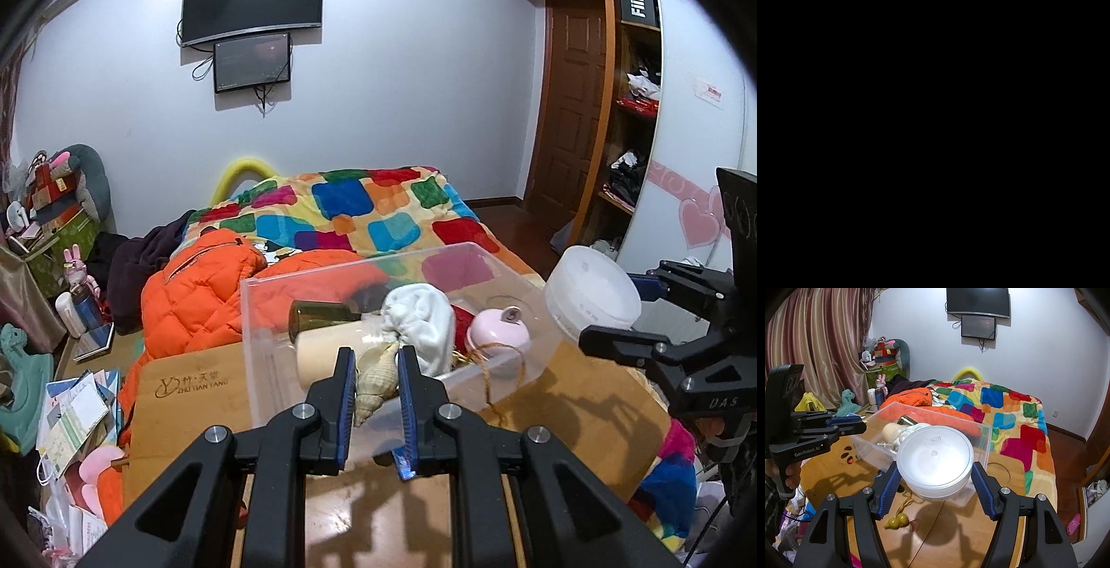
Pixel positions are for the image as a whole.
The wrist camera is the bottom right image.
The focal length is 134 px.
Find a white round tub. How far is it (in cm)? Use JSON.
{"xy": [935, 457], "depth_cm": 10.3}
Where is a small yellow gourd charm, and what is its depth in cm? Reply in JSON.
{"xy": [896, 522], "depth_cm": 15.7}
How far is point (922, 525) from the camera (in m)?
0.169
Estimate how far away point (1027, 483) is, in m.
0.361
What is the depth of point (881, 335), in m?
1.624
